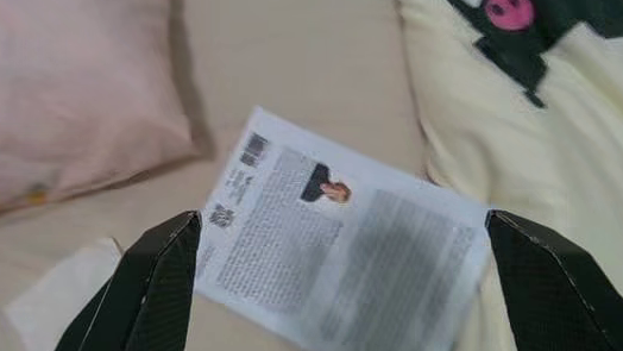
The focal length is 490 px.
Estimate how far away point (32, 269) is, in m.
0.372
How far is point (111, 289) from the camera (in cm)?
7.9
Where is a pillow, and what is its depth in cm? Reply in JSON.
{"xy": [51, 101], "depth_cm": 33.5}
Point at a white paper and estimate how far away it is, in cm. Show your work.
Pixel: (365, 277)
Edges: (207, 202), (464, 313)
Apparent size = sqrt((464 - 207)^2 + (313 - 202)^2) = 280 px
True size ≈ 19.5 cm
Distance from the camera = focal length * true size / apparent size = 490 * 19.5 / 280 = 34.1 cm
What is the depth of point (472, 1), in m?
0.394
